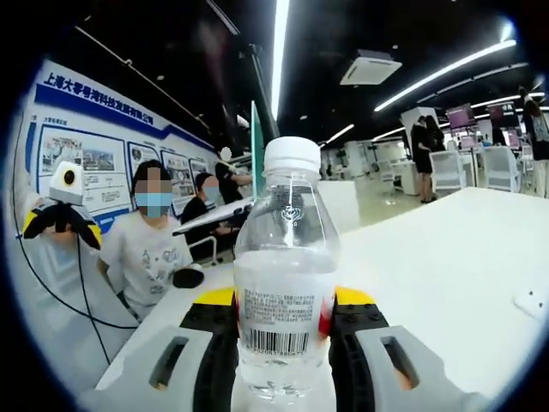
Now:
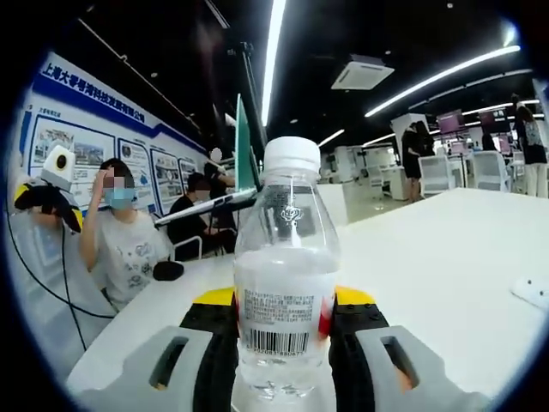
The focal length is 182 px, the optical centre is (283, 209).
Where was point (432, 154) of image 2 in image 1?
[443, 149]
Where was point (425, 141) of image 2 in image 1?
[435, 135]
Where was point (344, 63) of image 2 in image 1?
[351, 59]
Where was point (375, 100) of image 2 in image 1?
[384, 95]
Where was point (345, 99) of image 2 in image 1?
[354, 94]
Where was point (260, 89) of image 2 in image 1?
[269, 88]
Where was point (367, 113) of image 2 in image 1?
[376, 108]
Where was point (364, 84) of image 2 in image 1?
[372, 79]
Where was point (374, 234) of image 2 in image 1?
[388, 239]
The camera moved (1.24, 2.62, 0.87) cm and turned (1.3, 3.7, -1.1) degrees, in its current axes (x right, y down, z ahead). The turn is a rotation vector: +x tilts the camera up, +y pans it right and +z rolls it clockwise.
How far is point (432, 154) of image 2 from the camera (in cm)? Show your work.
Match in image 1: (443, 149)
Lens distortion: too large to triangulate
Estimated depth ≈ 205.3 cm
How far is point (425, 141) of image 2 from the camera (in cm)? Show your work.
Match in image 1: (435, 135)
Lens distortion: too large to triangulate
Estimated depth ≈ 211.4 cm
